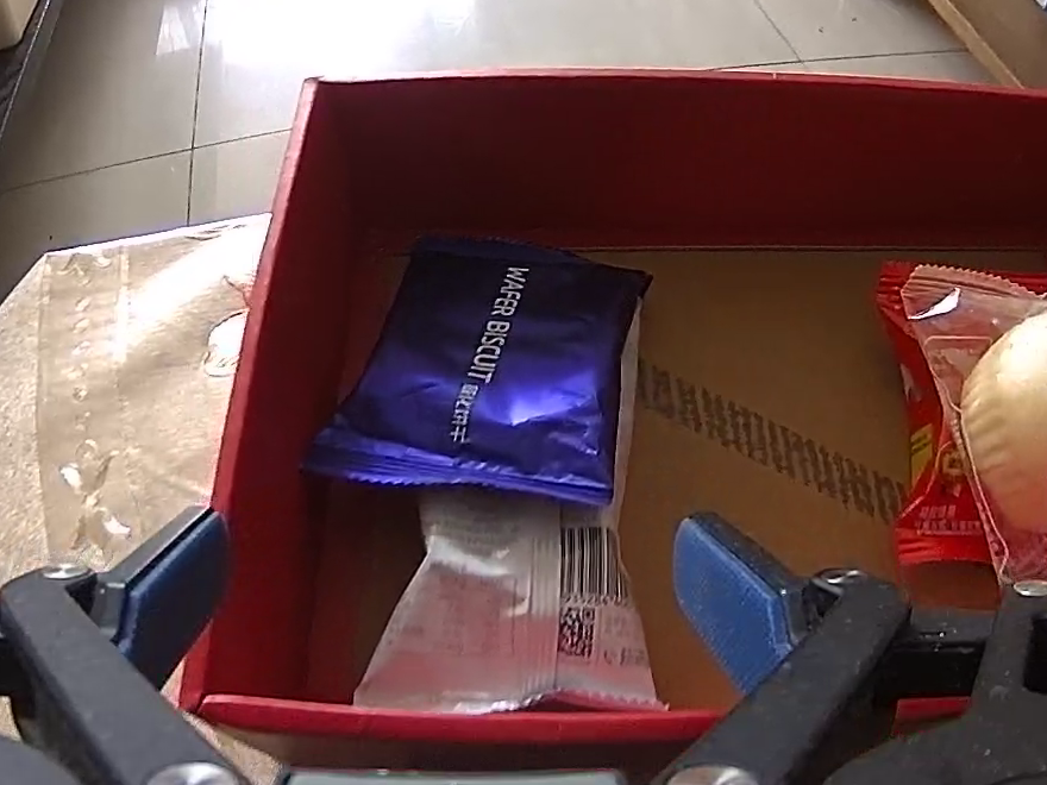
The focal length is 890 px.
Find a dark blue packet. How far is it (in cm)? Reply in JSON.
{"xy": [491, 376], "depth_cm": 23.3}
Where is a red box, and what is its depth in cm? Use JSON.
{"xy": [591, 161], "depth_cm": 26.8}
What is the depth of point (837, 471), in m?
0.239
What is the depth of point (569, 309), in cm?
25.1
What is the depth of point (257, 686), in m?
0.181
